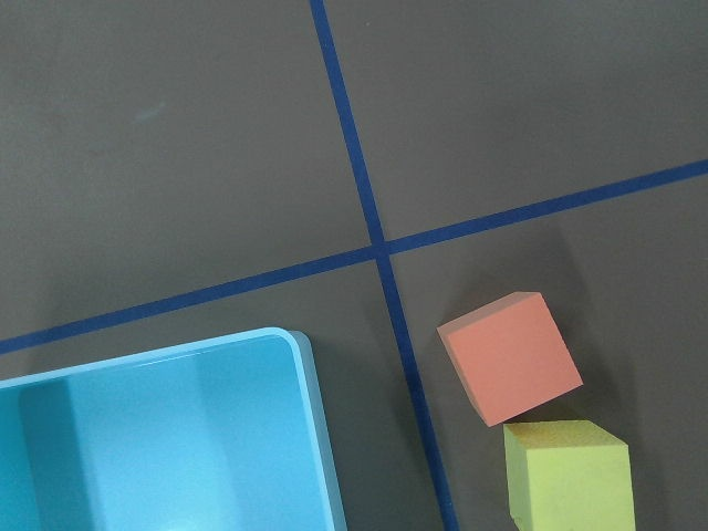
How far back from the lens is the surface at (x=211, y=273) in cm? Answer: 37.5
Need to know if the surface at (x=176, y=118) is further from the camera than the orange cube near (x=509, y=357). (Y/N) Answer: Y
the depth at the surface at (x=677, y=510) in cm? Answer: 35.5
